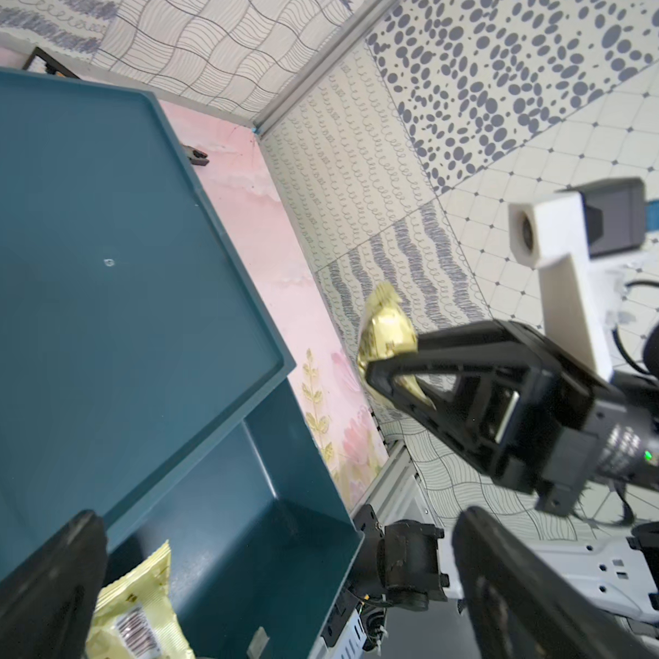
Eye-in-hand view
the box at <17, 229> in-plane TCP correction (mm):
113 left and 49 up
the cookie packet at <139, 606> L/R of the gripper:
left
left/right shift for the open drawer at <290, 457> (mm):
7 right
the gold packet at <385, 331> horizontal offset from tool tip (mm):
56 right
